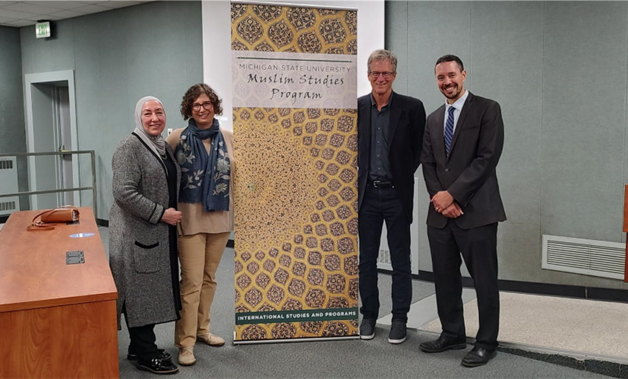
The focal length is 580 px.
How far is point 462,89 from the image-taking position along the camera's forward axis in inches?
122

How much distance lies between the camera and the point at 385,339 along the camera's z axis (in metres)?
3.43

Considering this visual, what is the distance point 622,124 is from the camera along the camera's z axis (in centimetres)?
400

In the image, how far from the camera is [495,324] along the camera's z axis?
3090 millimetres

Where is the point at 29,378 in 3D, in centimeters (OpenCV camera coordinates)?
(-98, 65, 200)

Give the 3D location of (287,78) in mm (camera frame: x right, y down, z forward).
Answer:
(-145, -610, 3219)

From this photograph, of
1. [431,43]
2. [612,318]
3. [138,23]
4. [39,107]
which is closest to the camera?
[612,318]

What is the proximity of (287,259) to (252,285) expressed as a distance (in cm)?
24

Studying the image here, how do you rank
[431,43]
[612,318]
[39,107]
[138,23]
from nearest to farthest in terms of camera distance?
1. [612,318]
2. [431,43]
3. [138,23]
4. [39,107]

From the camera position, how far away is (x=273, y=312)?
334cm

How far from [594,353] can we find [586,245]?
4.01ft

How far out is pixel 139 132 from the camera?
9.34 feet

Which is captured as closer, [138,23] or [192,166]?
[192,166]

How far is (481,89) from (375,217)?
1.70 meters

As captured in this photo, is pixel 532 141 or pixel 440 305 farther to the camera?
pixel 532 141

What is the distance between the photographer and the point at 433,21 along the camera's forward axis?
465 cm

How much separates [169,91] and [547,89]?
4027 mm

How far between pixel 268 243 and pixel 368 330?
79 centimetres

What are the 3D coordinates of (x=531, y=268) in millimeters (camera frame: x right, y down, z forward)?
(1640, 596, 4406)

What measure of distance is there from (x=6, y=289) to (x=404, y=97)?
223 centimetres

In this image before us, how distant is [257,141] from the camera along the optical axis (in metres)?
3.24

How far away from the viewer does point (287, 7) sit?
3.17m

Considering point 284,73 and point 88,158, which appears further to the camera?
point 88,158
